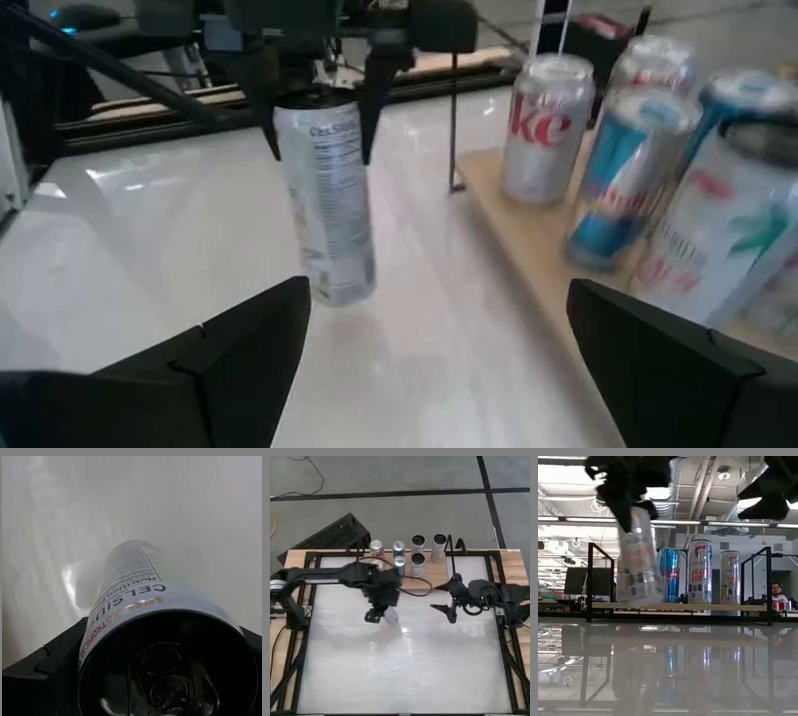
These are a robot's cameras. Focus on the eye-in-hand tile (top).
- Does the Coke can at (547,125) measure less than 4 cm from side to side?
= Nope.
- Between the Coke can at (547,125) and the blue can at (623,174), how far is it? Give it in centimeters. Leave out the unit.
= 8.6
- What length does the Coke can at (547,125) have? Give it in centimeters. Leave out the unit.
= 13.1
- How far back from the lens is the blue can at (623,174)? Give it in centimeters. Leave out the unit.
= 26.0
